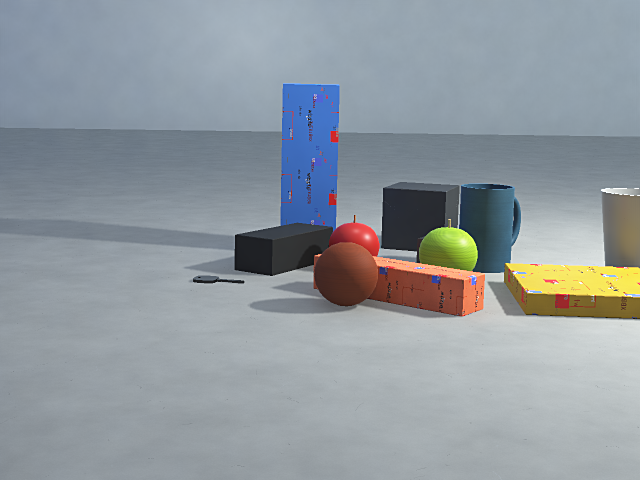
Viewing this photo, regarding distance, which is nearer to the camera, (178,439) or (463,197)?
(178,439)

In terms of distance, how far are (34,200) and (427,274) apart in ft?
3.396

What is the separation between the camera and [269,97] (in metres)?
4.455

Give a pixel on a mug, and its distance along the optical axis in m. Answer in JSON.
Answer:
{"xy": [490, 223], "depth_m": 1.172}

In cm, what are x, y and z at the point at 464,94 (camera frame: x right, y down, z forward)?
(70.8, -71.3, 463.0)

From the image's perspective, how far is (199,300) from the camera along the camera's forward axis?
39.28 inches

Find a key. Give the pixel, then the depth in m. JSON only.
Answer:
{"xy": [213, 279], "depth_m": 1.089}

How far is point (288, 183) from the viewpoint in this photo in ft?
4.153

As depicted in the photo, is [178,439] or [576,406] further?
[576,406]

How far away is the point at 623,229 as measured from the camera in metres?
1.129

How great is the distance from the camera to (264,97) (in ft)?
14.602

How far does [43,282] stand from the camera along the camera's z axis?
1.067 metres

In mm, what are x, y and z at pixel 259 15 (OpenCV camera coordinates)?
(-281, -1042, 4384)

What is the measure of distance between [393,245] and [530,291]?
0.383m

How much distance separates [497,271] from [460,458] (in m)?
0.617

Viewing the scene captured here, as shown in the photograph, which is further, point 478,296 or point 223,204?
point 223,204

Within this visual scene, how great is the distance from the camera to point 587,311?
0.964 meters

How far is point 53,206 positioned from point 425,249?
0.846 m

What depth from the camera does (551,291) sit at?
0.973m
